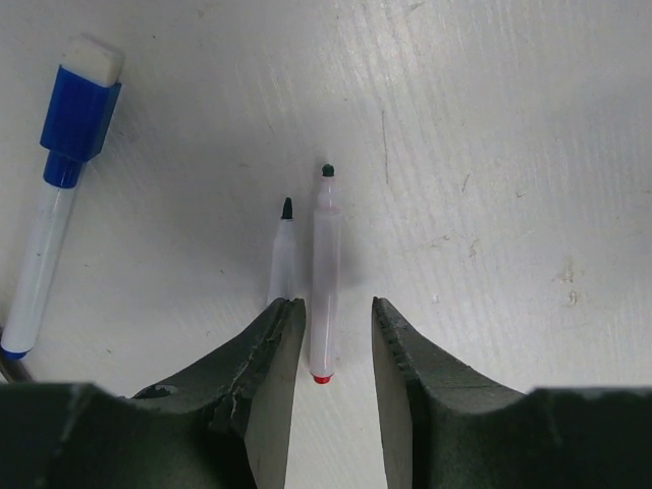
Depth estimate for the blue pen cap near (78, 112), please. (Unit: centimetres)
~12.0cm.
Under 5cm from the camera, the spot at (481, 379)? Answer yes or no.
No.
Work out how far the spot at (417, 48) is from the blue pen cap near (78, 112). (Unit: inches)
~3.8in.
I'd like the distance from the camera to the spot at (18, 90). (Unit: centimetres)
~12.7cm.
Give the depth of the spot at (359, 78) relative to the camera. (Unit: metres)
~0.132m.
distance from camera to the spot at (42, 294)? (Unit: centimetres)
~14.9cm.
